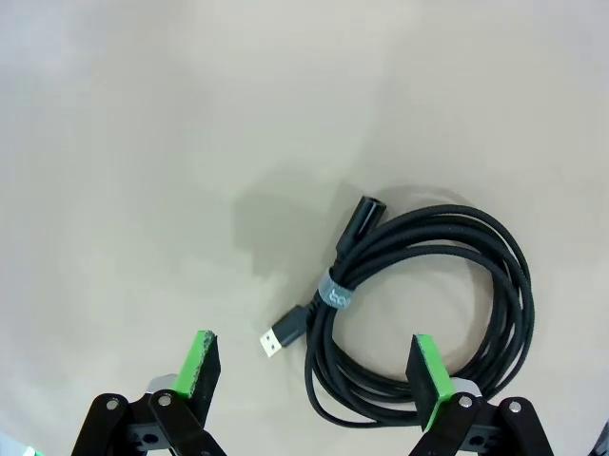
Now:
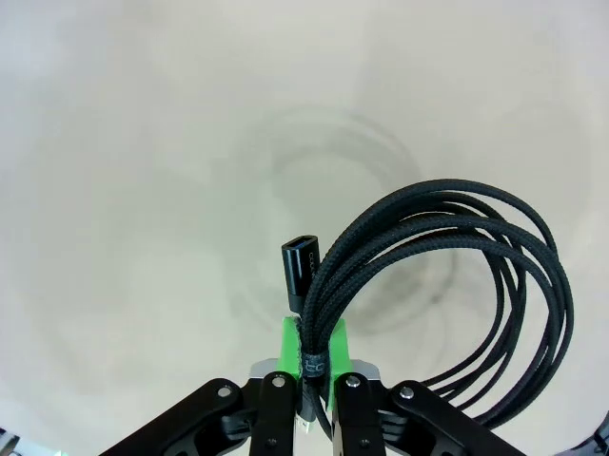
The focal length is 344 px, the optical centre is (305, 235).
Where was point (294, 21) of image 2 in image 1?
out of view
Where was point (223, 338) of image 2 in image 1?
[151, 335]
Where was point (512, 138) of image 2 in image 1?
[476, 119]
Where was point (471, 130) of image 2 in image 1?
[423, 108]
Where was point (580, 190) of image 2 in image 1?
[566, 186]
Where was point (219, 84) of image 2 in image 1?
[145, 64]
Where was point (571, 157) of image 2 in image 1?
[553, 145]
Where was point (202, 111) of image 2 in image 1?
[128, 93]
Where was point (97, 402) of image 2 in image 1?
[48, 391]
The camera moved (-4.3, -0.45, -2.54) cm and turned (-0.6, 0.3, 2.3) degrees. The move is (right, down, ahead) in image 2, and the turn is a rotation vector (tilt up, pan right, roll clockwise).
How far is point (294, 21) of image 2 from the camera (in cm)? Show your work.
Same point in image 1: out of view, so can't triangulate
Depth ~ 16.8 cm
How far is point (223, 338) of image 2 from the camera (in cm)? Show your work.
Same point in image 1: (151, 335)
Lens distortion: too large to triangulate
Depth ~ 23.5 cm
